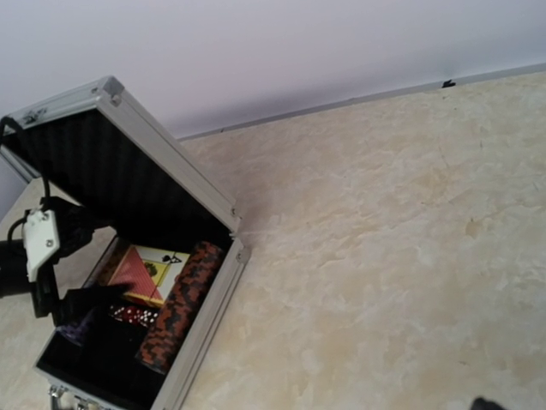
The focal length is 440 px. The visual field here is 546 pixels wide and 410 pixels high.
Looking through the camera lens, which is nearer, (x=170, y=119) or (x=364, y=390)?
(x=364, y=390)

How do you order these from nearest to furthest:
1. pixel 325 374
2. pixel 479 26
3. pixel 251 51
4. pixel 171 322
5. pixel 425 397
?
pixel 425 397, pixel 325 374, pixel 171 322, pixel 479 26, pixel 251 51

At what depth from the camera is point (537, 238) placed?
342mm

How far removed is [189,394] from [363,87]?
46.4 cm

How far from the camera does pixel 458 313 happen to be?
33.1 cm

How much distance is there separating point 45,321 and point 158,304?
9.00 inches

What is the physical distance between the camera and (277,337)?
390 mm

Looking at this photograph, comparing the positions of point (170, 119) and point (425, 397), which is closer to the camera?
point (425, 397)

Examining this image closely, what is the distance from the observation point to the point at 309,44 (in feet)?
1.900

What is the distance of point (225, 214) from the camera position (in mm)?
440

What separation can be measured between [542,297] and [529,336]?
0.036 m

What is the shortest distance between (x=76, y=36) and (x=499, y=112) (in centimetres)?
63.0

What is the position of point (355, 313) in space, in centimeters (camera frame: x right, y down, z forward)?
(7.2, 9.5, 37.3)

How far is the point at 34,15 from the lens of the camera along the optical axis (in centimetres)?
62.8

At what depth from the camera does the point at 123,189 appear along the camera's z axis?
0.443 metres

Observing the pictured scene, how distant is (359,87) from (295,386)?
42.9 centimetres

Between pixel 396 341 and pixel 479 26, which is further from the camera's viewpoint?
pixel 479 26

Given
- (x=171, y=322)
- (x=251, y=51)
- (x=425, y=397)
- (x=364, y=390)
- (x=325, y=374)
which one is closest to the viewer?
(x=425, y=397)

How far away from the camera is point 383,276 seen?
38.7cm

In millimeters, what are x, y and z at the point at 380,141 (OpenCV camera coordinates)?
(129, -76, 516)

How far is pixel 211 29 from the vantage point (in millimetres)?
594

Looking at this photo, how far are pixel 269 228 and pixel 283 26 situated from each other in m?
0.278

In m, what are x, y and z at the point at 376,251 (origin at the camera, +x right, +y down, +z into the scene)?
(0.099, 0.044, 0.410)
